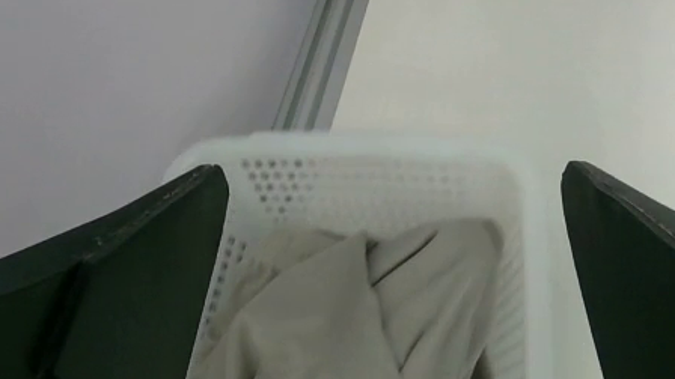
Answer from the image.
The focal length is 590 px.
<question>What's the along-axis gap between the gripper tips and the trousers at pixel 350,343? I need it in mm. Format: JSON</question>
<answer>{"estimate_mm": 28}</answer>
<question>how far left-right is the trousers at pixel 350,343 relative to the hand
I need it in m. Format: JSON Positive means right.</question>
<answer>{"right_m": -0.022}</answer>
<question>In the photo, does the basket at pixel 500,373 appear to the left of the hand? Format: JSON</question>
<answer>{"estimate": false}</answer>
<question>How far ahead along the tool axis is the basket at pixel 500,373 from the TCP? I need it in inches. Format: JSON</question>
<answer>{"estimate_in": 0.8}</answer>
